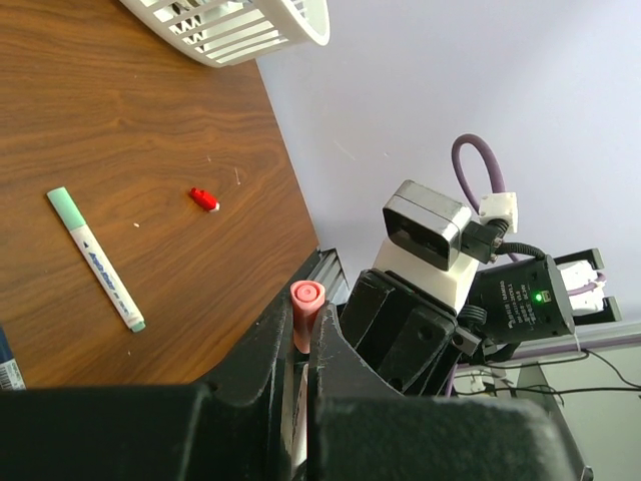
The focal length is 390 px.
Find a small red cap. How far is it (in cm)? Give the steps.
Pixel: (204, 198)
Edges: (191, 189), (218, 210)
Size in the image = √((218 − 191)² + (210 − 189)²) = 34 px
True size ≈ 3.9 cm
Distance from the camera = focal length × true size / size in the image = 390 × 3.9 / 34 = 44.7 cm
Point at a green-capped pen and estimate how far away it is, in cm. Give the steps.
Pixel: (95, 258)
Edges: (55, 190), (140, 330)
Size in the image = √((140 − 55)² + (330 − 190)²) = 164 px
True size ≈ 12.2 cm
Distance from the camera = focal length × true size / size in the image = 390 × 12.2 / 164 = 29.0 cm
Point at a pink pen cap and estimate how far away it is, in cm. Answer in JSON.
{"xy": [303, 301], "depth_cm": 13.6}
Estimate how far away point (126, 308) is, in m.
0.31
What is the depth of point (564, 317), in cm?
25.1
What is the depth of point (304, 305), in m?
0.13
